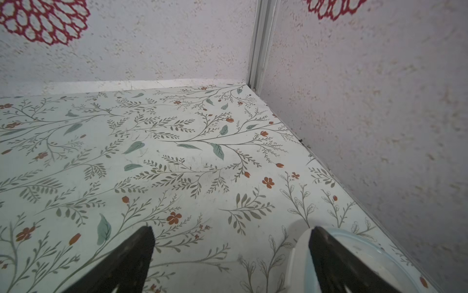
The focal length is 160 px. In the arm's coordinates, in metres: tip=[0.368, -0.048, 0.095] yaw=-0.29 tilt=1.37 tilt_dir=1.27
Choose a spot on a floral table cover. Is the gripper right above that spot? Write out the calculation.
Floral table cover: pixel (186, 161)
Going straight down, the gripper lands at: (228, 282)
Gap right in the picture ≈ -0.068 m
Gap up in the picture ≈ 0.136 m
Picture right, in the arm's axes = (cos(yaw), sin(yaw)) = (cos(-0.29), sin(-0.29)) = (0.958, -0.286)
Picture up, in the arm's axes = (-sin(yaw), cos(yaw)) = (0.286, 0.958)
Move = gap right × picture right + gap up × picture up = -0.068 × (0.958, -0.286) + 0.136 × (0.286, 0.958) = (-0.026, 0.150) m
Target = tip + move = (0.368, -0.048) + (-0.026, 0.150) = (0.342, 0.102) m
Length of the move = √((-0.026)² + 0.150²) = 0.152 m
Lined up (within 0.02 m)? 0.152 ≥ 0.02, so no
